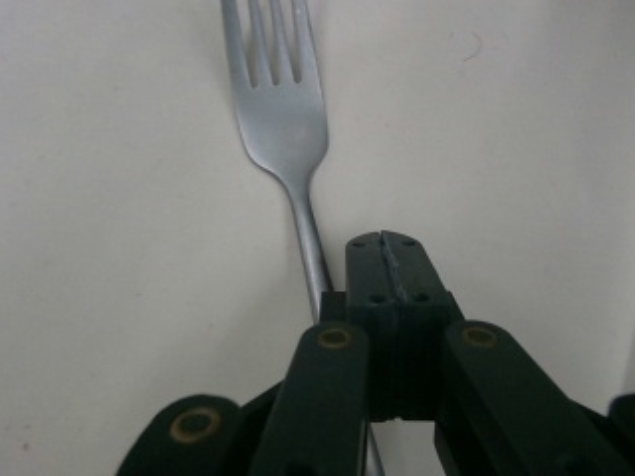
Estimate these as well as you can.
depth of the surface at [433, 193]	12.1 centimetres.
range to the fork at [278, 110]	12.2 centimetres.
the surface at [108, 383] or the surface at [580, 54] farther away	The surface at [580, 54].
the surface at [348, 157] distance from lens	12.1 centimetres.
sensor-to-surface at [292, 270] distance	11.3 centimetres.
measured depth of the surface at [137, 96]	11.9 centimetres.
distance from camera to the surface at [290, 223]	11.6 centimetres.
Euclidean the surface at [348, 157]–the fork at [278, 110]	2.4 centimetres.
